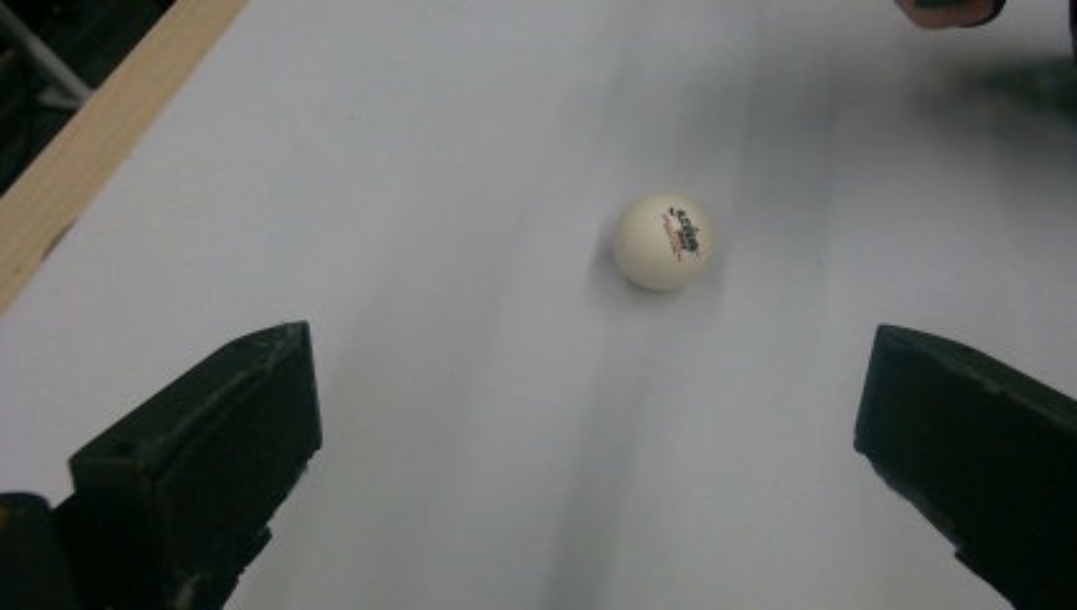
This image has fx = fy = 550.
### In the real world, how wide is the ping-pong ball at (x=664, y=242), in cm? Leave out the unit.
3.7

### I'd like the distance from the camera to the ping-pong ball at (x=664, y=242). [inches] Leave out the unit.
8.1

